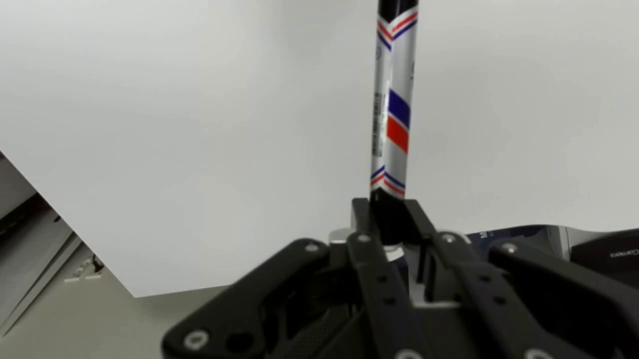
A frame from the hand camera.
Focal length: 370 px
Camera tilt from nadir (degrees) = 36
